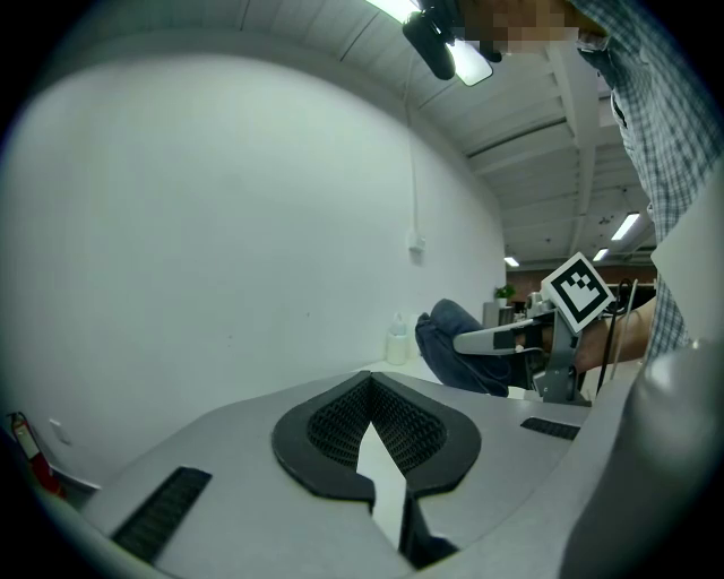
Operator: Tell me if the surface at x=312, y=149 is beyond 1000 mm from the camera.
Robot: no
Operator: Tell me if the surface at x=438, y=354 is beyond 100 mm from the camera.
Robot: yes
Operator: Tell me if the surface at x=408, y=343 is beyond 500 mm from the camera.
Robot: yes
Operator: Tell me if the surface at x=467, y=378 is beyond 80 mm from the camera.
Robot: yes
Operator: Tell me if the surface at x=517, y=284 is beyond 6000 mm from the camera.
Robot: no
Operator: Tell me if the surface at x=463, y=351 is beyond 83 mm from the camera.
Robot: yes
